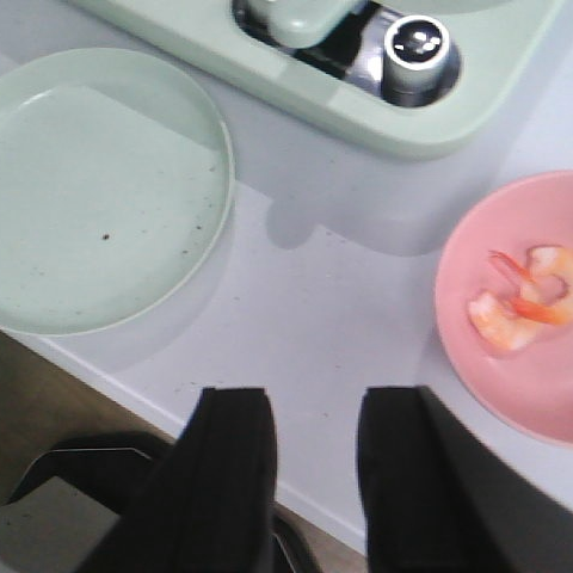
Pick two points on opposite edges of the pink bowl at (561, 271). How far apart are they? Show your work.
Real size ≈ 12.8 cm
Endpoints: (561, 172), (561, 442)
Size in the image = 442 − 172 = 270 px
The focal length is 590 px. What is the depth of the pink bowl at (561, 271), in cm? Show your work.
Depth = focal length × real size ÷ size in the image = 590 × 12.8 ÷ 270 = 28.0 cm
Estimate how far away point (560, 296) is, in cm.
32.1
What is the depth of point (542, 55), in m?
0.379
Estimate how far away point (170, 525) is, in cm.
7.5
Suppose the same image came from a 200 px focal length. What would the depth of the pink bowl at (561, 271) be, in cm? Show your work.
Depth = focal length × real size ÷ size in the image = 200 × 12.8 ÷ 270 = 9.5 cm
